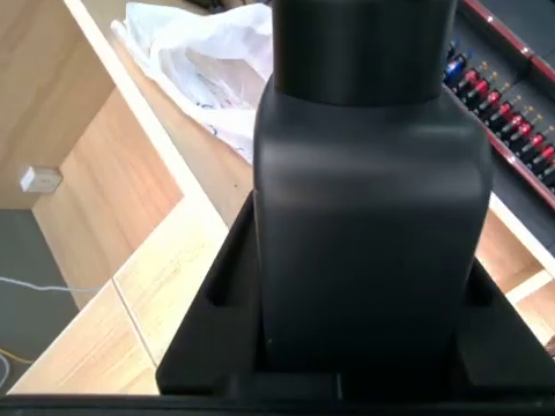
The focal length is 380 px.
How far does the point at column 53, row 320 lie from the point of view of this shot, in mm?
Close to 1153 millimeters.
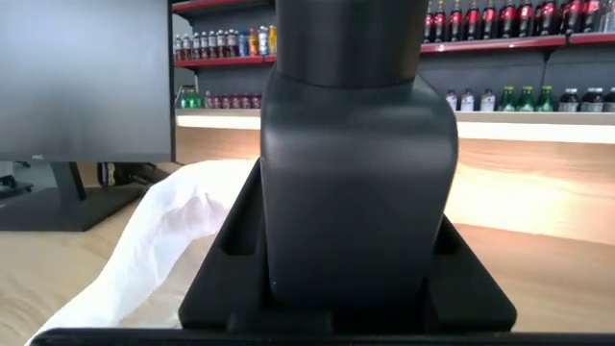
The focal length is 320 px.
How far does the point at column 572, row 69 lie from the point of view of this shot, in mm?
Close to 1754 millimeters.
